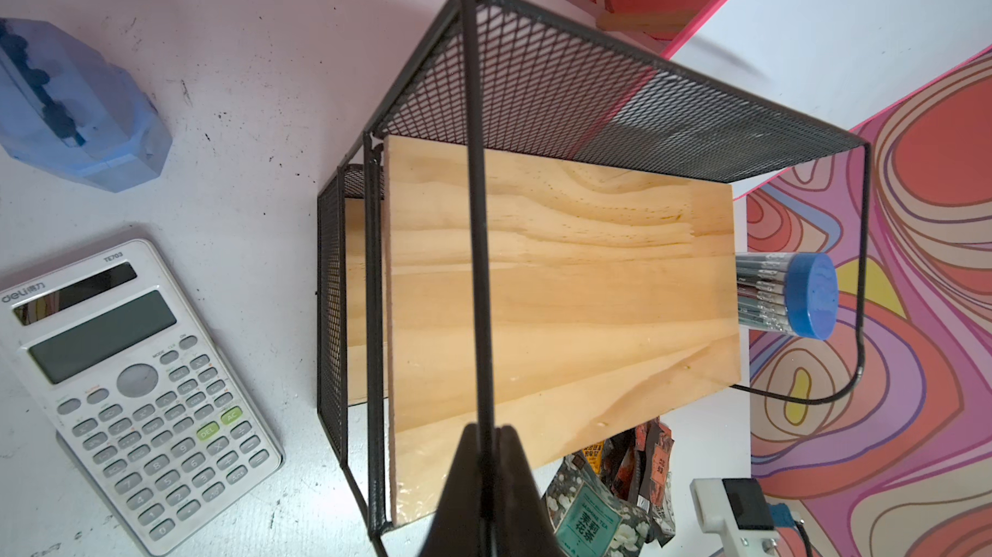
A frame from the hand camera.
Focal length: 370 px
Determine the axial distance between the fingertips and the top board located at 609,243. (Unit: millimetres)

125 mm

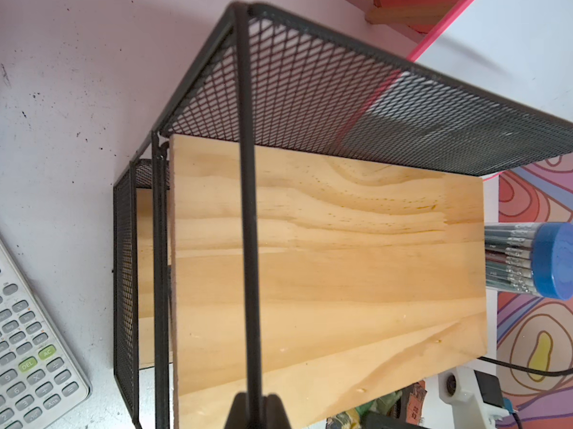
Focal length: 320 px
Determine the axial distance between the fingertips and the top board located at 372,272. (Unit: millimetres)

114 mm

